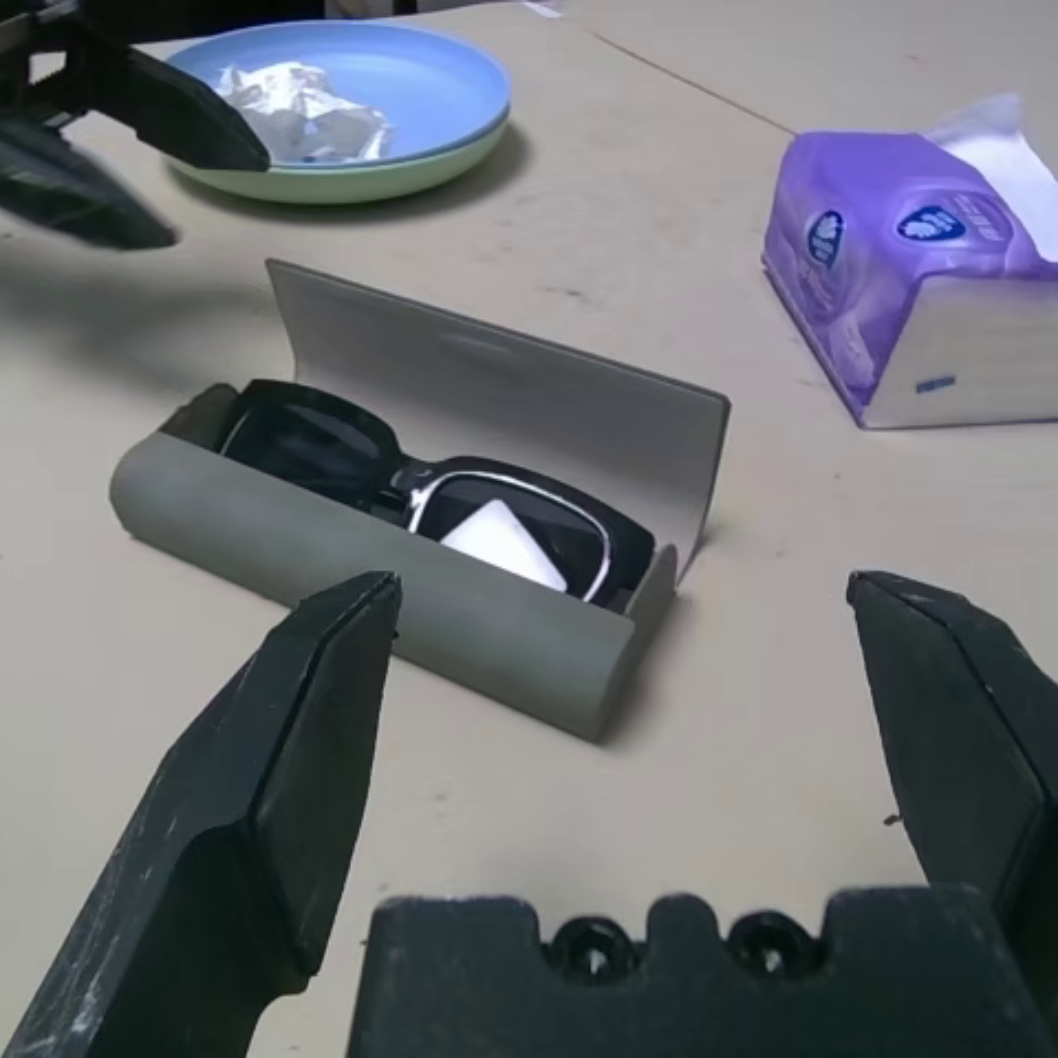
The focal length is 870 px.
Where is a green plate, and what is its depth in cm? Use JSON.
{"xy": [329, 186], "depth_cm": 39.3}
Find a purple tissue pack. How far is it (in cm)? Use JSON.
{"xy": [955, 287], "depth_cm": 27.3}
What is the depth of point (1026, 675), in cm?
9.3
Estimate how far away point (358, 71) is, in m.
0.510
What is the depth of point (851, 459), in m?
0.296
